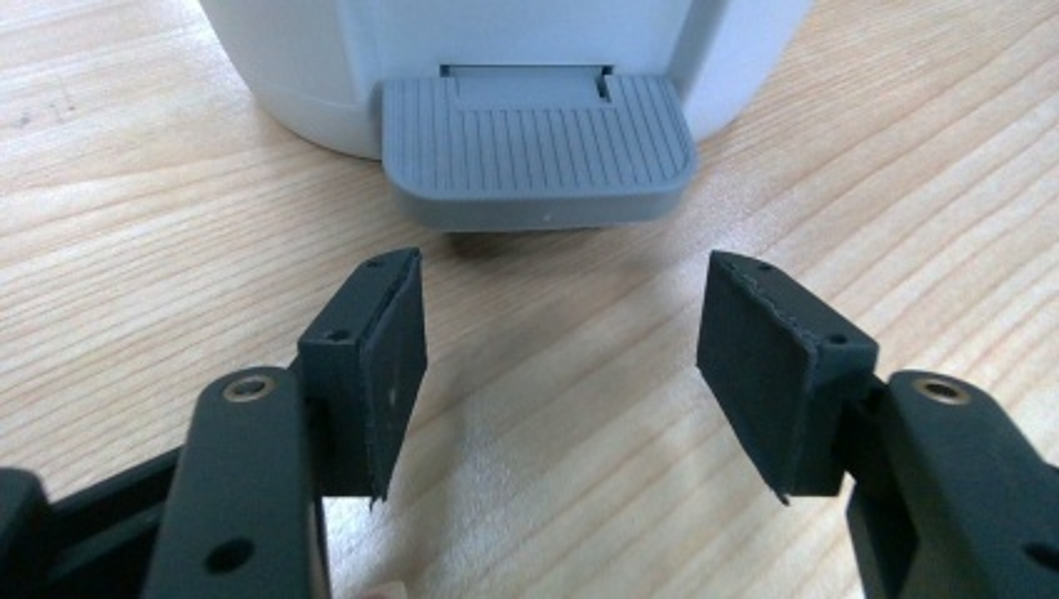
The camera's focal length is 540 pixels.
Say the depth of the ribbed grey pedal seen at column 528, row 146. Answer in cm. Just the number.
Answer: 11.4
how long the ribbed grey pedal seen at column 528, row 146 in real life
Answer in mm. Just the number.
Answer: 66
